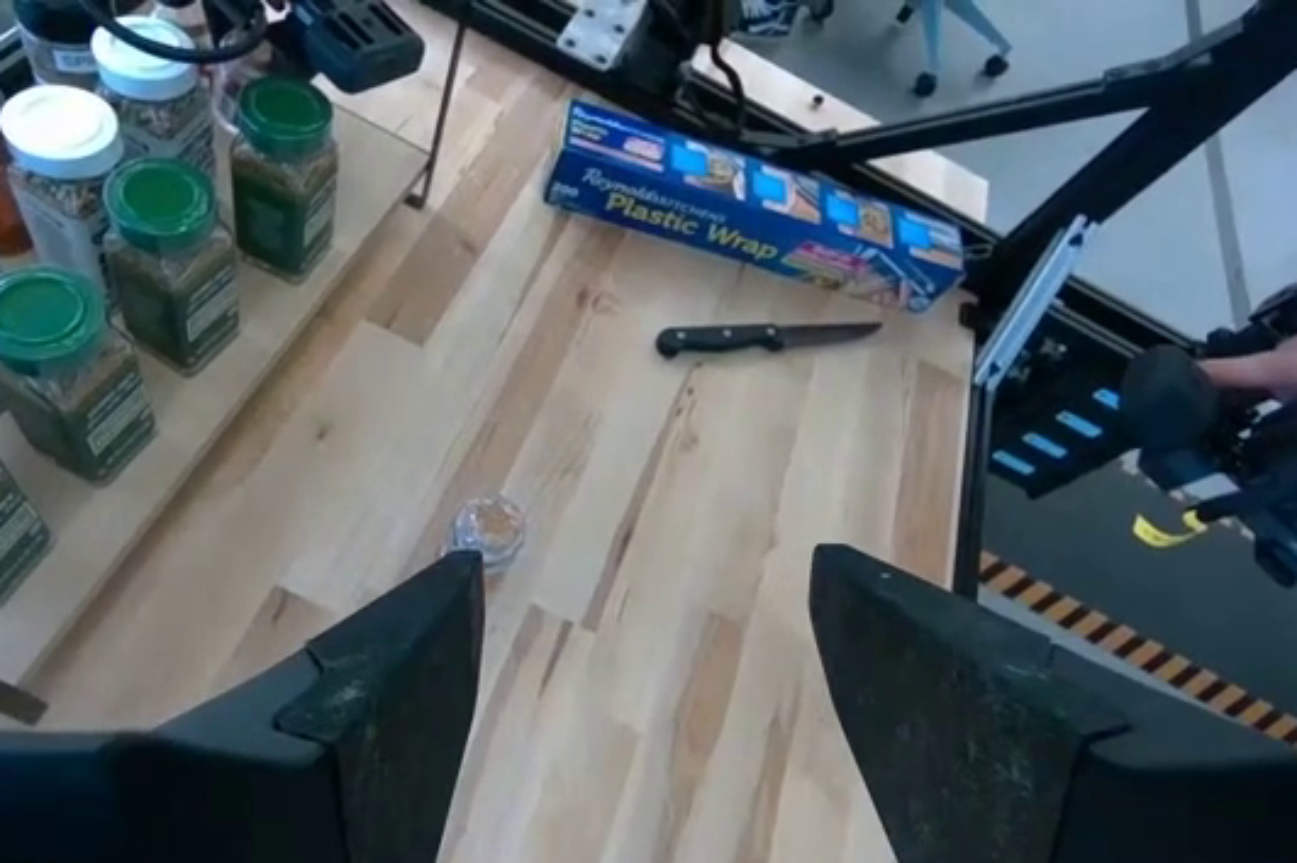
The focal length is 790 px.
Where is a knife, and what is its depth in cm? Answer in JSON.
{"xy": [713, 340], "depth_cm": 59.0}
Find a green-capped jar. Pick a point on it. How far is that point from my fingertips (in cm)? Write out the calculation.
Where the fingertips would meet: at (641, 583), depth ≈ 11.0 cm
Green-capped jar: at (62, 364), depth ≈ 29.7 cm
Ahead = object depth - fingertip depth = 29.7 - 11.0 = 18.7 cm
Right of the fingertips ≈ -20.2 cm
Down from the fingertips ≈ -5.0 cm
Distance = sqrt(ahead^2 + right^2 + down^2) = sqrt(18.7^2 + (-20.2)^2 + (-5.0)^2) = 28.0 cm
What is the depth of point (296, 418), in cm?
47.2
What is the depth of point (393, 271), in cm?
54.4
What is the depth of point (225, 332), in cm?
42.2
